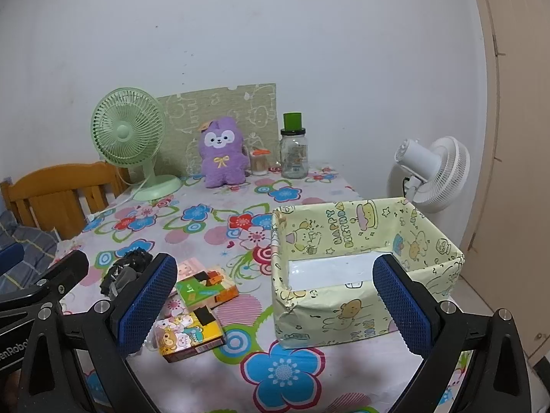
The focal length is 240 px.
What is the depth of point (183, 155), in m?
0.774
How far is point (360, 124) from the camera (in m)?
0.798
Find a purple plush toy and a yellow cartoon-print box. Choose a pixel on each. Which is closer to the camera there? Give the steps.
Purple plush toy: at (223, 163), depth ≈ 65.9 cm
Yellow cartoon-print box: at (345, 312), depth ≈ 17.4 cm
Depths: 17.4 < 65.9
Answer: yellow cartoon-print box
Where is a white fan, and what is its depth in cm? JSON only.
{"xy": [439, 168], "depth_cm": 65.9}
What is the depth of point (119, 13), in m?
0.536
